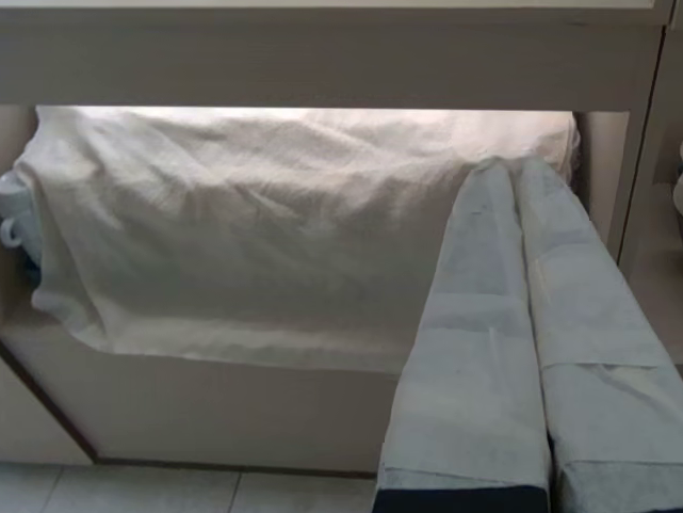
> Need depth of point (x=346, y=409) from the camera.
105.6 cm
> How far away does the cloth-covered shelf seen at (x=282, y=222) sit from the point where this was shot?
91.8 cm
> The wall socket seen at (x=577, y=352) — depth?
not in this picture
